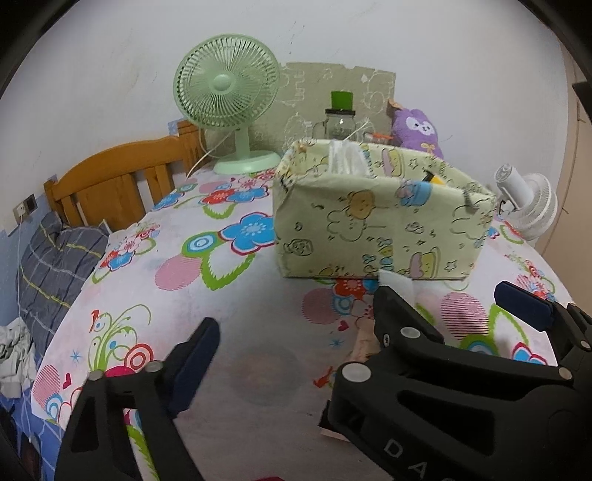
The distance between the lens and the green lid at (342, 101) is 41.6 cm.
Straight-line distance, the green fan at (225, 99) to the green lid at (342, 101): 25.4 cm.
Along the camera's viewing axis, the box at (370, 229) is 16.6 cm out.
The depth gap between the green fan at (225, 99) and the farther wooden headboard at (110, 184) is 25.6 cm.
